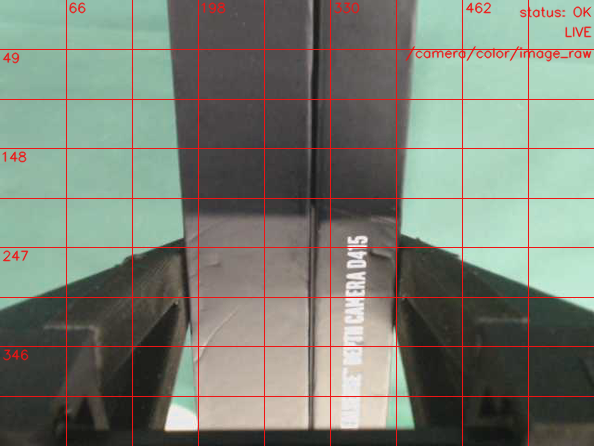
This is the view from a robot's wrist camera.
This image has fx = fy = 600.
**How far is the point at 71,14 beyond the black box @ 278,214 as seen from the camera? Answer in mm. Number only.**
149

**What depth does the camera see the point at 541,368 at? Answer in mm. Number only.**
80

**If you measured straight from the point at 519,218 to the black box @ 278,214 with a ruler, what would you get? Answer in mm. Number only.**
237

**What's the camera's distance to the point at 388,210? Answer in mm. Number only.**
130

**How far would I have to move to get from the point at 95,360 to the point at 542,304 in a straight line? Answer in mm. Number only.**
73

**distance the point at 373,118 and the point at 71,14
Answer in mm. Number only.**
211

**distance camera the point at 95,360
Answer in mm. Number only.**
93

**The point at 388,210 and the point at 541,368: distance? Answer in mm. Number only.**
57

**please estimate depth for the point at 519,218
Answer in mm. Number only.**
330

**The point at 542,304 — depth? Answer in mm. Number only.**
100

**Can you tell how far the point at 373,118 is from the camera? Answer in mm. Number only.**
123

